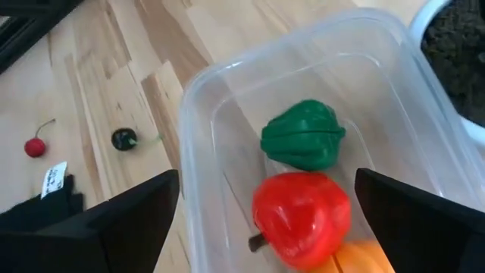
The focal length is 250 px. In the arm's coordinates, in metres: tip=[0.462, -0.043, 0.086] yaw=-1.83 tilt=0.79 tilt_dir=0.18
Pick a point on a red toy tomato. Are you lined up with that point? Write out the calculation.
Red toy tomato: pixel (300, 201)
Spot straight below the gripper: (289, 188)
Offset right in the image ≈ 0.006 m
Offset up in the image ≈ -0.008 m
Image right, in the arm's axes = (cos(yaw), sin(yaw)) = (cos(-1.83), sin(-1.83)) = (-0.256, -0.967)
Image up, in the arm's axes = (-sin(yaw), cos(yaw)) = (0.967, -0.256)
Move = offset right × image right + offset up × image up = 0.006 × (-0.256, -0.967) + (-0.008) × (0.967, -0.256) = (-0.009, -0.004) m
New position = tip + move = (0.462, -0.043) + (-0.009, -0.004) = (0.453, -0.047) m
Length of the move = √((-0.009)² + (-0.004)²) = 0.010 m
Lined up (within 0.02 m)? 0.010 < 0.02, so yes
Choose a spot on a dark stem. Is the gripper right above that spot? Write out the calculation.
Dark stem: pixel (258, 242)
Spot straight below the gripper: (289, 188)
Offset right in the image ≈ -0.039 m
Offset up in the image ≈ -0.033 m
Image right, in the arm's axes = (cos(yaw), sin(yaw)) = (cos(-1.83), sin(-1.83)) = (-0.256, -0.967)
Image up, in the arm's axes = (-sin(yaw), cos(yaw)) = (0.967, -0.256)
Move = offset right × image right + offset up × image up = -0.039 × (-0.256, -0.967) + (-0.033) × (0.967, -0.256) = (-0.022, 0.046) m
New position = tip + move = (0.462, -0.043) + (-0.022, 0.046) = (0.440, 0.003) m
Length of the move = √((-0.022)² + 0.046²) = 0.051 m
Lined up (within 0.02 m)? 0.051 ≥ 0.02, so no
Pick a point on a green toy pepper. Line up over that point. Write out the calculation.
Green toy pepper: pixel (301, 135)
Spot straight below the gripper: (289, 188)
Offset right in the image ≈ 0.008 m
Offset up in the image ≈ 0.033 m
Image right, in the arm's axes = (cos(yaw), sin(yaw)) = (cos(-1.83), sin(-1.83)) = (-0.256, -0.967)
Image up, in the arm's axes = (-sin(yaw), cos(yaw)) = (0.967, -0.256)
Move = offset right × image right + offset up × image up = 0.008 × (-0.256, -0.967) + 0.033 × (0.967, -0.256) = (0.030, -0.016) m
New position = tip + move = (0.462, -0.043) + (0.030, -0.016) = (0.492, -0.059) m
Length of the move = √(0.030² + (-0.016)²) = 0.034 m
Lined up to begin with (within 0.02 m)? 0.034 ≥ 0.02, so no
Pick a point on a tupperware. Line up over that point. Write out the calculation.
Tupperware: pixel (347, 63)
Spot straight below the gripper: (289, 188)
Offset right in the image ≈ 0.042 m
Offset up in the image ≈ 0.104 m
Image right, in the arm's axes = (cos(yaw), sin(yaw)) = (cos(-1.83), sin(-1.83)) = (-0.256, -0.967)
Image up, in the arm's axes = (-sin(yaw), cos(yaw)) = (0.967, -0.256)
Move = offset right × image right + offset up × image up = 0.042 × (-0.256, -0.967) + 0.104 × (0.967, -0.256) = (0.090, -0.067) m
New position = tip + move = (0.462, -0.043) + (0.090, -0.067) = (0.552, -0.110) m
Length of the move = √(0.090² + (-0.067)²) = 0.112 m
Lined up to begin with (within 0.02 m)? 0.112 ≥ 0.02, so no
